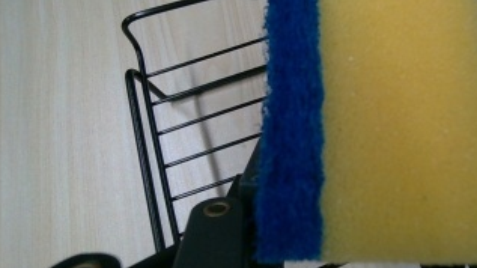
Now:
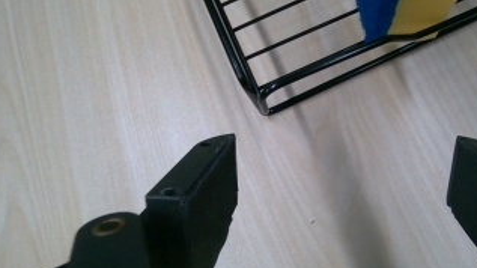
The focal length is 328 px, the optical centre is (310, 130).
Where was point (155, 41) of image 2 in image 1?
[107, 162]
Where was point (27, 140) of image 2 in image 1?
out of view
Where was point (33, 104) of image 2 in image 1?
out of view
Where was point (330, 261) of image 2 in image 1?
out of view
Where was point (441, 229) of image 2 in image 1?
out of view
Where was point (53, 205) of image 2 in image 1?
out of view
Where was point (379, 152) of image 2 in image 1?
out of view
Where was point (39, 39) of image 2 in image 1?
out of view
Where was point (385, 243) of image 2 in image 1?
out of view
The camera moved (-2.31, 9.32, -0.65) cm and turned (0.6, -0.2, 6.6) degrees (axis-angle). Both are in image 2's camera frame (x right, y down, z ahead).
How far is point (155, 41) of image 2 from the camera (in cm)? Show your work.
Same point in image 1: (107, 162)
Lens distortion: small
With the camera's turn undone = (107, 162) rotated by (-0.6, 0.2, -6.6) degrees = (113, 188)
Parallax in y = 188 - 41 = 147 px
Pixels from centre = 188 - 130 = 58 px
Depth = (focal length * move down - pixels from centre * move ahead) / parallax = (328 * 9.32 - 58 * (-0.65)) / 147 = (3056.96 - (-37.7)) / 147 = 3094.66 / 147 = 21.1 cm
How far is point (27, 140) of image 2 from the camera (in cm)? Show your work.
Same point in image 1: out of view, so can't triangulate
Depth by eye: about 19.6 cm
